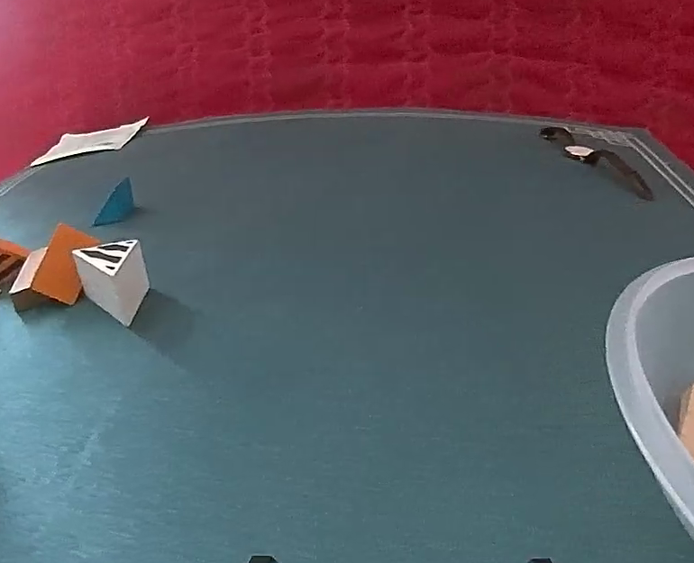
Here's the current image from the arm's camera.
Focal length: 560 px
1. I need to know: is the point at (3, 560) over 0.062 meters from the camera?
yes
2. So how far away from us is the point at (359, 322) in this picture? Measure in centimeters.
24.7 centimeters
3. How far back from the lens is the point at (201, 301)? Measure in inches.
10.9 inches
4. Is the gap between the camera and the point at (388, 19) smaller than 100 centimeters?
yes
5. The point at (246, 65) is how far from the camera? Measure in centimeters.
68.4 centimeters
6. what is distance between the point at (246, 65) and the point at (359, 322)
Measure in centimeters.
55.0 centimeters
